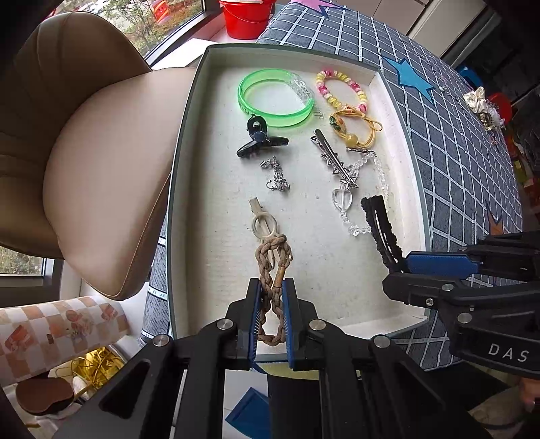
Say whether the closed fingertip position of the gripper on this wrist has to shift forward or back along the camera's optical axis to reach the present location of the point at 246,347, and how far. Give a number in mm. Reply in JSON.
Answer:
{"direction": "back", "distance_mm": 61}

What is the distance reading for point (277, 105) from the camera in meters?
0.182

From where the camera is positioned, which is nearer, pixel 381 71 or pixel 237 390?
pixel 381 71

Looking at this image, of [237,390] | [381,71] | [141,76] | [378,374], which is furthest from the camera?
[237,390]

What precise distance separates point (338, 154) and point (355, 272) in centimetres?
10.9

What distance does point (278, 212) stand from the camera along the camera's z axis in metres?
0.167

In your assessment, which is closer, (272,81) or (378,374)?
(378,374)

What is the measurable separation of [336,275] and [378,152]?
0.446ft

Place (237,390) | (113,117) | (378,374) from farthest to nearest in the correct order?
(237,390) > (113,117) > (378,374)

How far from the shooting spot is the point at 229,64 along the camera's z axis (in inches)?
7.17

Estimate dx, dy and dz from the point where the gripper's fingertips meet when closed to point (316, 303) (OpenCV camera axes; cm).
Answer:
(3.6, 2.5, 3.1)

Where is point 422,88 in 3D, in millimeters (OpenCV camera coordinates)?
(270, -256, 233)

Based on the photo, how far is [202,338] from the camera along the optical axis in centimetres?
6.9

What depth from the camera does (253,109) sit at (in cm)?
16.4

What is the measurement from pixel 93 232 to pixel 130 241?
0.092m

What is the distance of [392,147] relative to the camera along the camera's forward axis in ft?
0.621

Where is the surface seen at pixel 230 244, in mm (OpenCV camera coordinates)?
(-33, 11, 160)

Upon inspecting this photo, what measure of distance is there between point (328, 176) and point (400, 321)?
151 millimetres

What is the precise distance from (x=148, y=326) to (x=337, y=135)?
0.251m

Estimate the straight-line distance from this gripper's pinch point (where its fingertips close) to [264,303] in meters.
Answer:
0.014

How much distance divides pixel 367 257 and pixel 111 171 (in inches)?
15.97

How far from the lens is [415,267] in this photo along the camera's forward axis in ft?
0.415

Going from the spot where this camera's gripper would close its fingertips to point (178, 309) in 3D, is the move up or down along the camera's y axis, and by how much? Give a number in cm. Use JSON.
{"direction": "down", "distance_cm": 2.1}

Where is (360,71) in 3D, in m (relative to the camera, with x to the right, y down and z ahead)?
(0.111, -0.199, 0.186)

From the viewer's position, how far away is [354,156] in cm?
18.3

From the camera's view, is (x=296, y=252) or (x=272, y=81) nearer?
(x=296, y=252)

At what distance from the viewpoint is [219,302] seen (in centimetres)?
15.4
